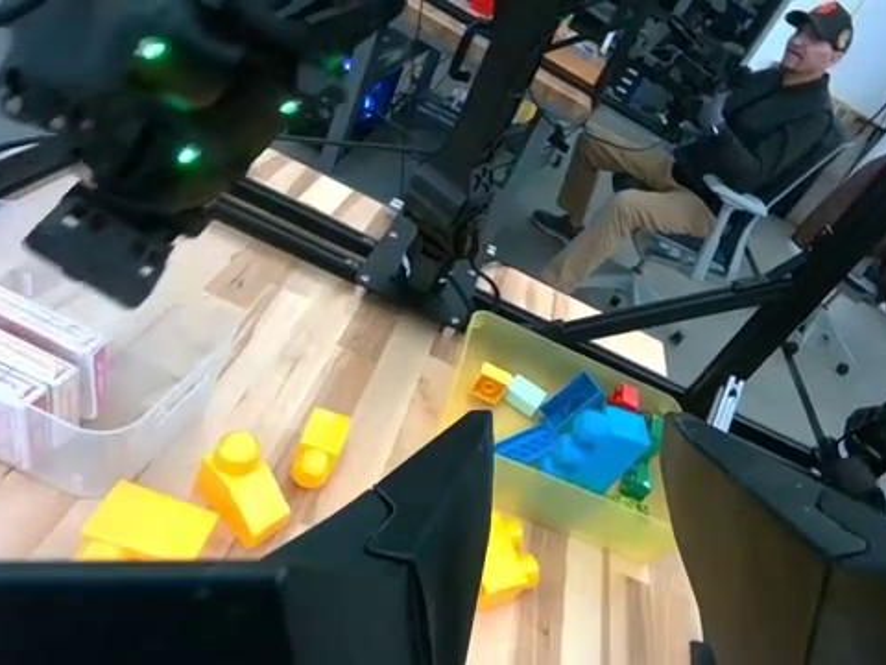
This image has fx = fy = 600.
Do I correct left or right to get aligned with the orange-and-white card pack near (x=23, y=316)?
Left

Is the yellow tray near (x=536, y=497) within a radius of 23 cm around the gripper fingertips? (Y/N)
N

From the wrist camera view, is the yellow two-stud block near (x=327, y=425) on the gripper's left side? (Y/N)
Y

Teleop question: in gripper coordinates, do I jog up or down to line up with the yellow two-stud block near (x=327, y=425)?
Down

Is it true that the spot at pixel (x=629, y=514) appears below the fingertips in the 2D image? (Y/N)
Y

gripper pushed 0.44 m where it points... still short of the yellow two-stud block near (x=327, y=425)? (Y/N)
N

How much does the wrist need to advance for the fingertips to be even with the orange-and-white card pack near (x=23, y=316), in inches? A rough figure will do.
10 in

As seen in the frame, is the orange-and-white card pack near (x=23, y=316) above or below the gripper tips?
Above

